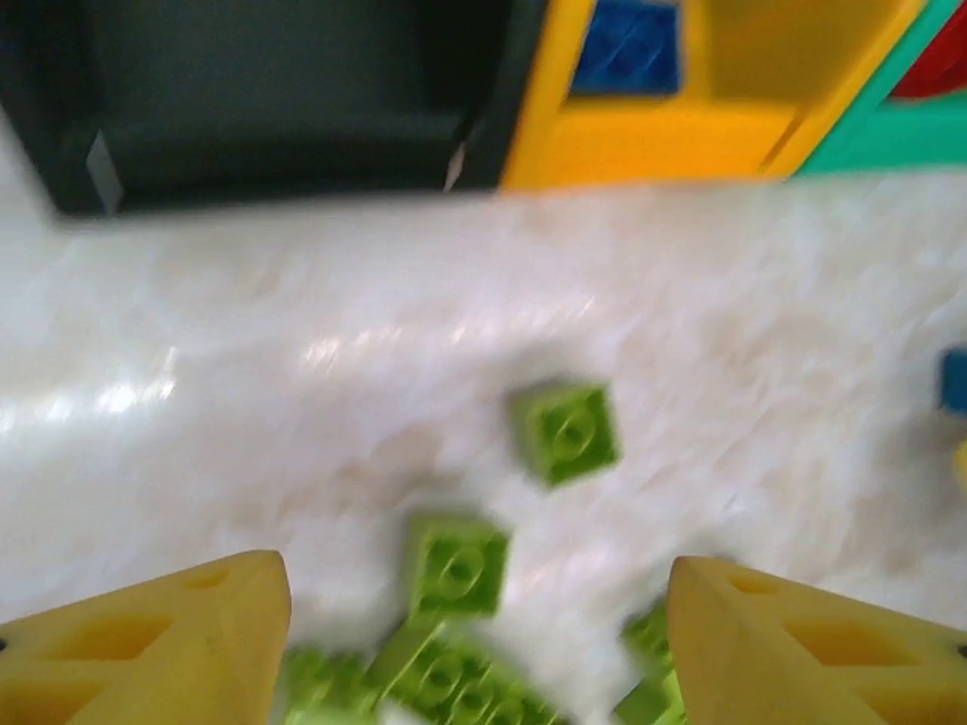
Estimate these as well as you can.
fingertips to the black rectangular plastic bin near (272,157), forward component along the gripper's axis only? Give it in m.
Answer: 0.091 m
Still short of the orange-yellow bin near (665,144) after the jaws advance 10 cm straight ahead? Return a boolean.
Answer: true
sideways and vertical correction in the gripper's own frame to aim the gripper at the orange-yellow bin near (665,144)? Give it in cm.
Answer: 6.0 cm right, 5.3 cm up
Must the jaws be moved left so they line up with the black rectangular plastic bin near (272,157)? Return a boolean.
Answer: true
